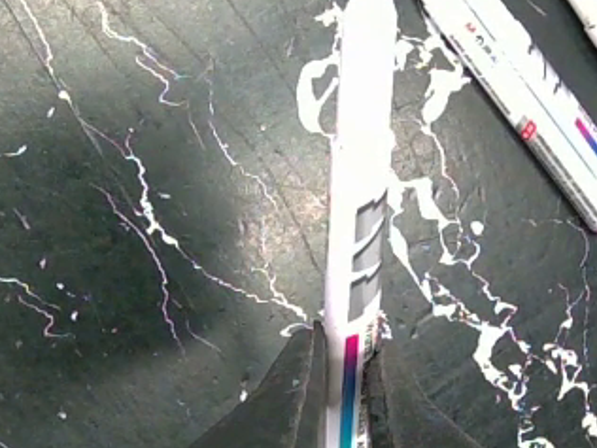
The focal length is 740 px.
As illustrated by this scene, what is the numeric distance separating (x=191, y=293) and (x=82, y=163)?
0.047 metres

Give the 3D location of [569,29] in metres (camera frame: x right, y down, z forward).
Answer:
(0.085, -0.061, 0.229)

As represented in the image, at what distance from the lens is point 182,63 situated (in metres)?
0.202

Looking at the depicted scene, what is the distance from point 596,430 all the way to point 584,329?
0.134 ft

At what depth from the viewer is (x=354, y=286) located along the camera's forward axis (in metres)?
0.127

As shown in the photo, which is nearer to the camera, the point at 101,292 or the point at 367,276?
the point at 367,276

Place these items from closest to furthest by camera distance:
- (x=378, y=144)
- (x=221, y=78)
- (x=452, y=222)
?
(x=378, y=144)
(x=221, y=78)
(x=452, y=222)

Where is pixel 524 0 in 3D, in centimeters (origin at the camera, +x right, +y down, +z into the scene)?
(6.9, -6.8, 22.3)

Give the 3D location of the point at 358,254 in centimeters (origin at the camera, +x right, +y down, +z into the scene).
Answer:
(1.0, 0.5, 12.4)

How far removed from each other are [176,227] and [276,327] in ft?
0.140

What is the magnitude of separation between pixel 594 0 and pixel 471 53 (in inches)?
1.75

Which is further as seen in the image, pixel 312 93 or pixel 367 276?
pixel 312 93

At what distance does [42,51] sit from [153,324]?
0.078 metres

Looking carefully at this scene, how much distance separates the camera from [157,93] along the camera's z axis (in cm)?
20.2

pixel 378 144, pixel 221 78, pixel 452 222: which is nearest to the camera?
pixel 378 144

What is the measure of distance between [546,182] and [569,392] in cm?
7.7

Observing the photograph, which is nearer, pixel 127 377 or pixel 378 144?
pixel 378 144

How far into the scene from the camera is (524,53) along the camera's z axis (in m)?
0.216

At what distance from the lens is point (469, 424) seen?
0.811 feet

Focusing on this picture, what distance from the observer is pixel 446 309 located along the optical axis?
23.6 centimetres

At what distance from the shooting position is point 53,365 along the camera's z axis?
0.685 feet

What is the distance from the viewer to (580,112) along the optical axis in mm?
225

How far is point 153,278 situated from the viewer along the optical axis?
0.211 m
